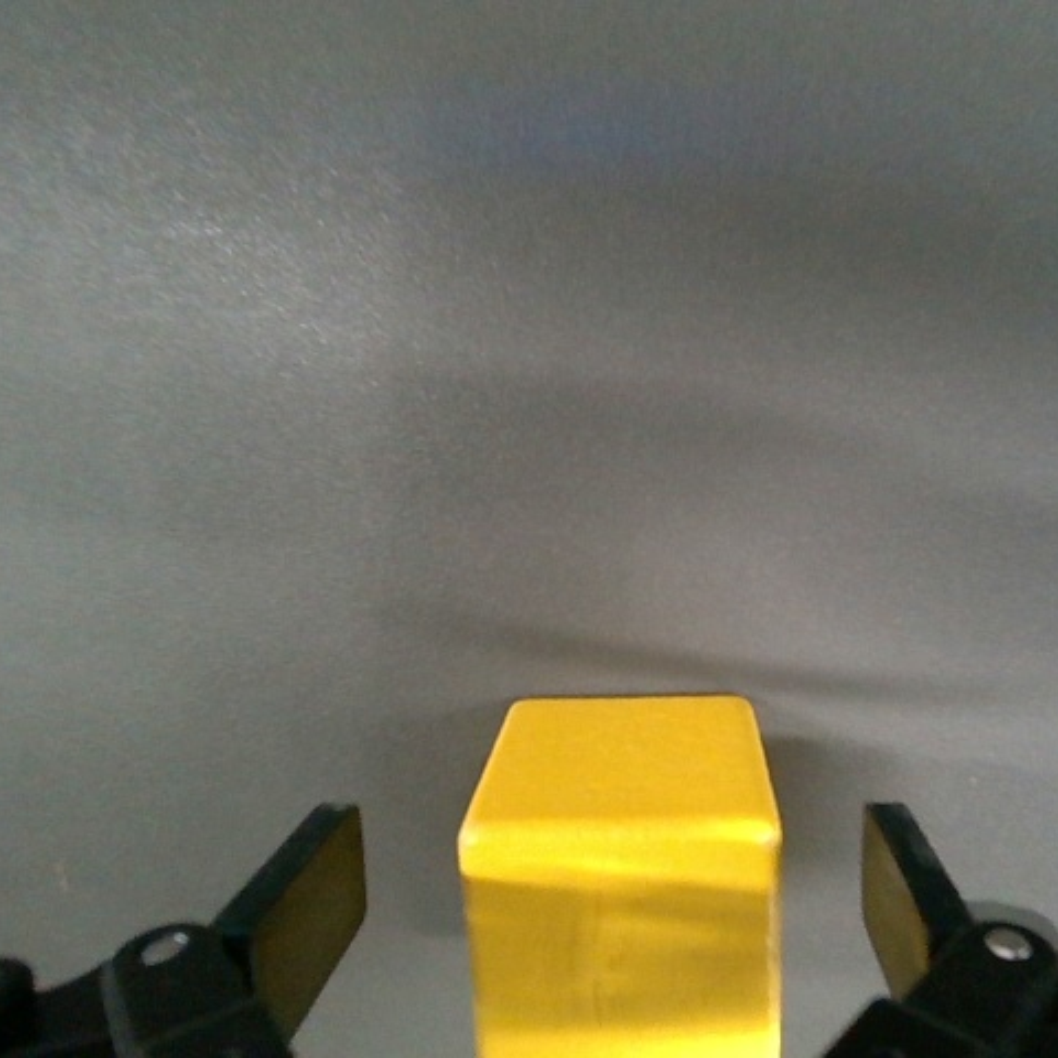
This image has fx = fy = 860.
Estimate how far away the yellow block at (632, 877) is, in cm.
12.9
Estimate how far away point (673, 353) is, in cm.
16.3
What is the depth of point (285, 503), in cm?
16.9
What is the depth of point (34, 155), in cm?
15.6
